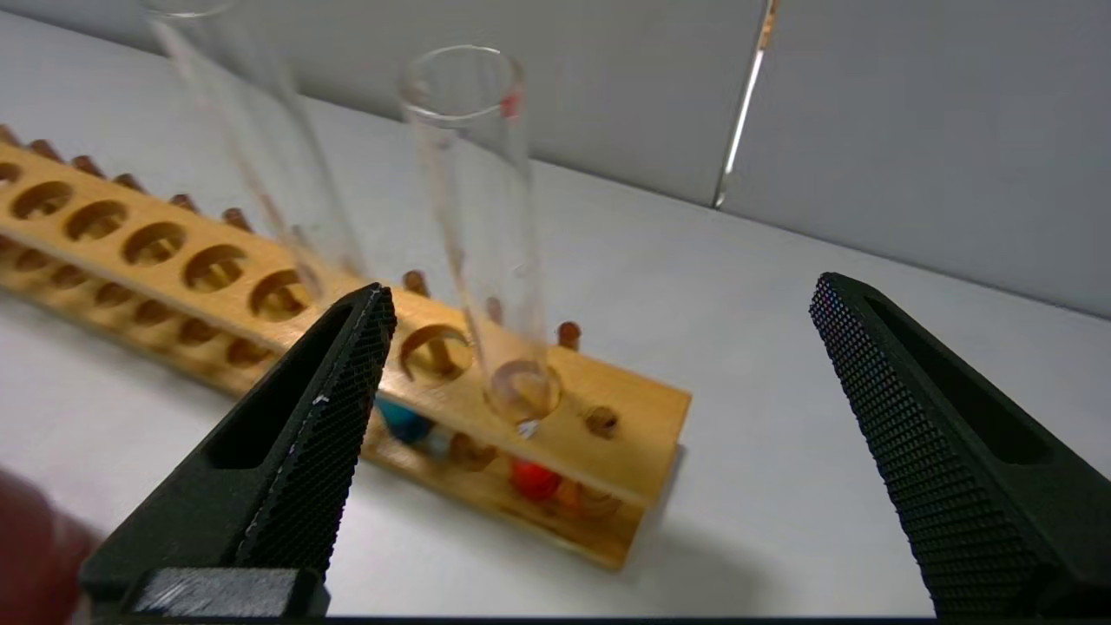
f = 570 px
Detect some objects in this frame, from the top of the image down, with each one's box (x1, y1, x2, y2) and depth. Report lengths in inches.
wooden test tube rack: [0, 126, 690, 569], 7.3 in
blue ball: [375, 398, 433, 445], 8.9 in
dark red object: [511, 459, 562, 501], 8.6 in

